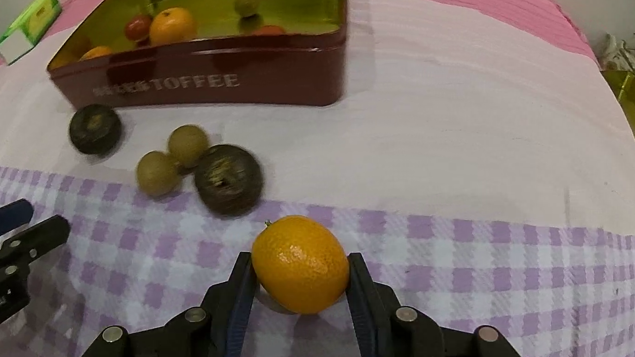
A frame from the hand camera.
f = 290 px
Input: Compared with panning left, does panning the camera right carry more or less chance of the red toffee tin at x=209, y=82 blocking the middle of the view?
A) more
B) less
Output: B
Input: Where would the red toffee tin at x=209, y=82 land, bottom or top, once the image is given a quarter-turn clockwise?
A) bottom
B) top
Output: B
